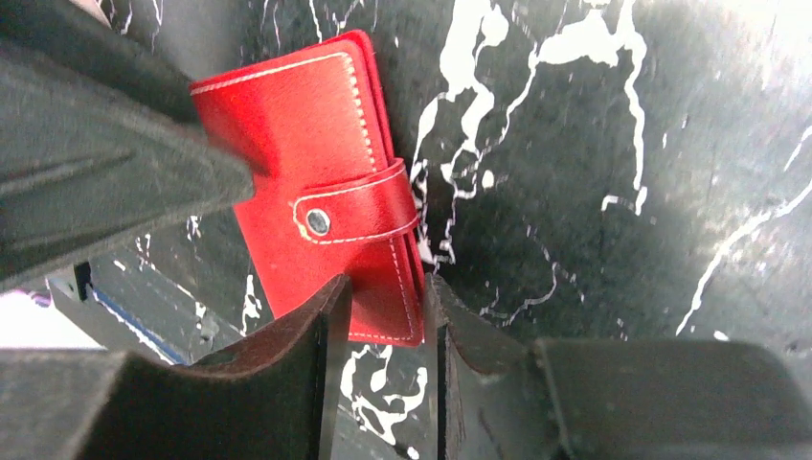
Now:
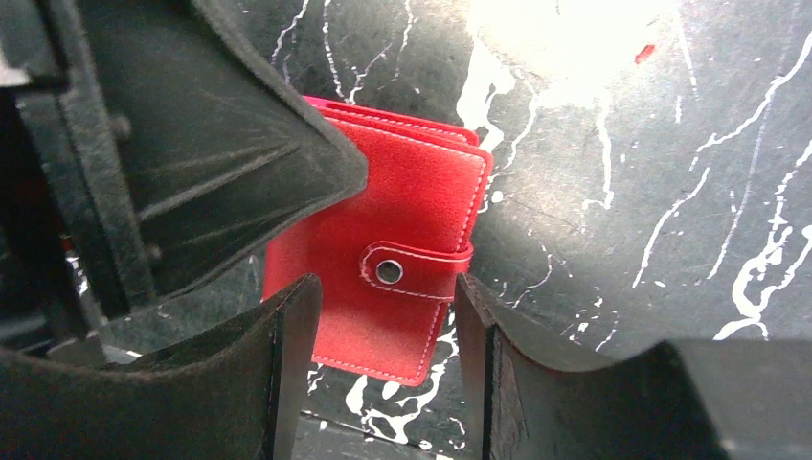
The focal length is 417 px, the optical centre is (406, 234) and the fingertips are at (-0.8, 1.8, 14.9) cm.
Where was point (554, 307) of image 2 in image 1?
[561, 334]
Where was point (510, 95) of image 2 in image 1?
[502, 47]
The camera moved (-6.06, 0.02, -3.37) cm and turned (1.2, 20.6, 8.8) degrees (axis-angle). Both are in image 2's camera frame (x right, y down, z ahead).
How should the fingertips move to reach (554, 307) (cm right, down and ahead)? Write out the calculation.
In image 1: (561, 334)
Lens distortion: small
Corrected for the turn = (561, 334) rotated by (-1.2, -20.6, -8.8) degrees = (418, 324)
Disparity in x = 418 − 554 = -136 px
Pixels from centre = 418 − 406 = 12 px
Depth = (focal length × move right − pixels from centre × move ahead) ÷ disparity = (417 × (-6.06) − 12 × (-3.37)) ÷ (-136) = (-2527.02 − (-40.44)) ÷ (-136) = -2486.58 ÷ (-136) = 18.3 cm
Right of the camera = (x − centre x) × depth ÷ focal length = (554 − 406) × 18.3 ÷ 417 = 6.5 cm
Down from the camera = (y − centre y) × depth ÷ focal length = (307 − 234) × 18.3 ÷ 417 = 3.2 cm
Offset = (right, down, depth) − fingertips = (6.5, 3.2, 18.3) − (-0.8, 1.8, 14.9) = (7.3, 1.4, 3.4) cm
If I closed now, would that point be between the fingertips? no
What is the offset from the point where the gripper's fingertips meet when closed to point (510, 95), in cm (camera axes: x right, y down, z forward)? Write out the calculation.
In image 1: (502, 47)
Lens distortion: small
Corrected for the turn = (502, 47) rotated by (-1.2, -20.6, -8.8) degrees = (322, 58)
Disparity in x = 322 − 510 = -188 px
Pixels from centre = 322 − 406 = -84 px
Depth = (focal length × move right − pixels from centre × move ahead) ÷ disparity = (417 × (-6.06) − (-84) × (-3.37)) ÷ (-188) = (-2527.02 − 283.08) ÷ (-188) = -2810.1 ÷ (-188) = 14.9 cm
Right of the camera = (x − centre x) × depth ÷ focal length = (510 − 406) × 14.9 ÷ 417 = 3.7 cm
Down from the camera = (y − centre y) × depth ÷ focal length = (95 − 234) × 14.9 ÷ 417 = -5.0 cm
Offset = (right, down, depth) − fingertips = (3.7, -5.0, 14.9) − (-0.8, 1.8, 14.9) = (4.5, -6.8, 0.0) cm
If I closed now, would that point be between the fingertips? no
